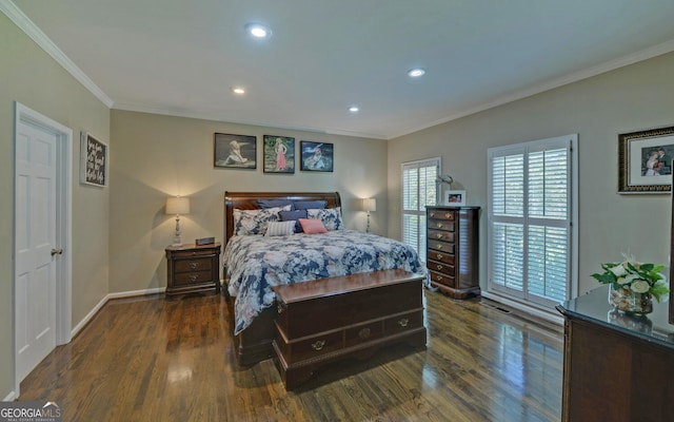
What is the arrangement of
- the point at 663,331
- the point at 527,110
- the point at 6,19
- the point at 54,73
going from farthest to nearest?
the point at 527,110, the point at 54,73, the point at 6,19, the point at 663,331

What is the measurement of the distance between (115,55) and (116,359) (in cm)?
273

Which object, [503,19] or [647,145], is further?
[647,145]

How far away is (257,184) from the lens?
4.83m

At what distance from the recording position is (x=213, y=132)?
4508 millimetres

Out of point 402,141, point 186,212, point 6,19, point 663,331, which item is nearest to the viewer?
point 663,331

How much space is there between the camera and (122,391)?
206 cm

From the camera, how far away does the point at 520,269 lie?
11.6 ft

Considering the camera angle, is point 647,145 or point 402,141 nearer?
point 647,145

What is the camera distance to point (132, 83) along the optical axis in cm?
324

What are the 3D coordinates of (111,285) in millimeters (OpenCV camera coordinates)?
(-3154, 1037, 3945)

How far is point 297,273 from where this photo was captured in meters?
2.70

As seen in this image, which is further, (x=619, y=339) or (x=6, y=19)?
(x=6, y=19)

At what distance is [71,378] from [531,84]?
17.2 ft

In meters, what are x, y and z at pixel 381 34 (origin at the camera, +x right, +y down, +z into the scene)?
(0.36, -1.43, 2.29)

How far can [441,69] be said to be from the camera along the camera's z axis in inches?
113

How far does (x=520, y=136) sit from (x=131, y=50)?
428cm

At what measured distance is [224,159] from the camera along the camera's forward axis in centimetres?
457

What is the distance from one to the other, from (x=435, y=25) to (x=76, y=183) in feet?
12.2

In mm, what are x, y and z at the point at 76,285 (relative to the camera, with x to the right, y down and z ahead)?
(-2735, 779, 2965)

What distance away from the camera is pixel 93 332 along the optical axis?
2.97m

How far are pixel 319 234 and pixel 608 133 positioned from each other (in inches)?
134

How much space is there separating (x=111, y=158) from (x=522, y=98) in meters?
5.51
